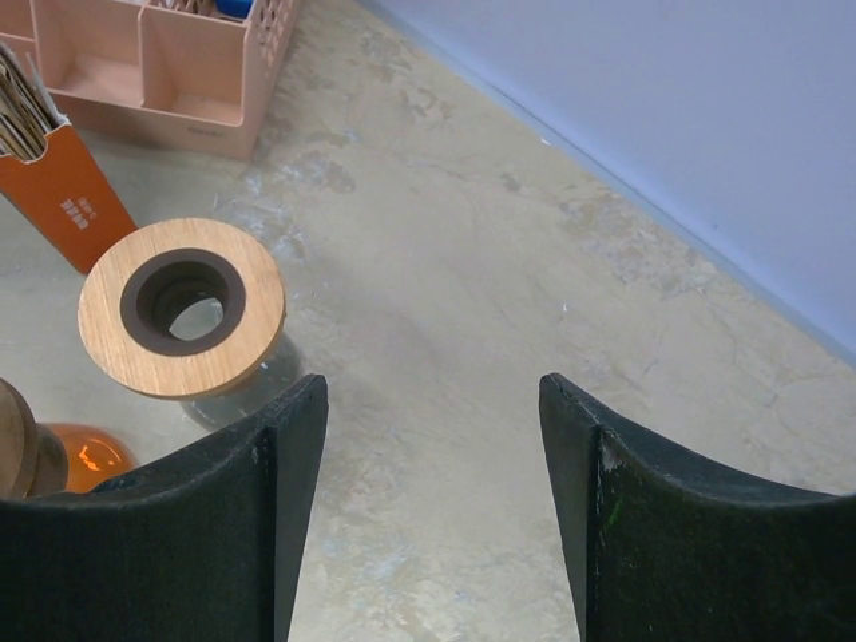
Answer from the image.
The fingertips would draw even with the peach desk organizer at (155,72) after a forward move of 363 mm.
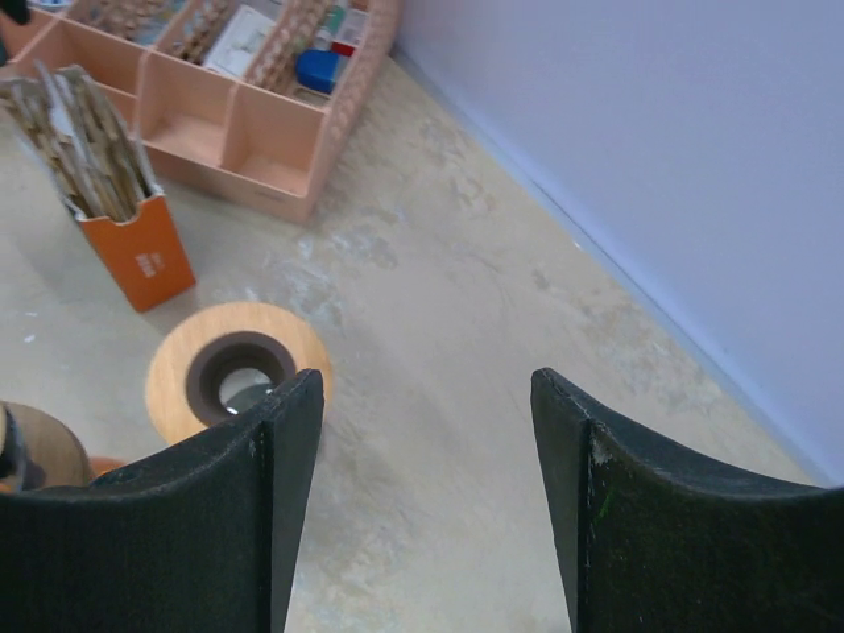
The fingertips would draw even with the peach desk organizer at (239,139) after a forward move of 358 mm.
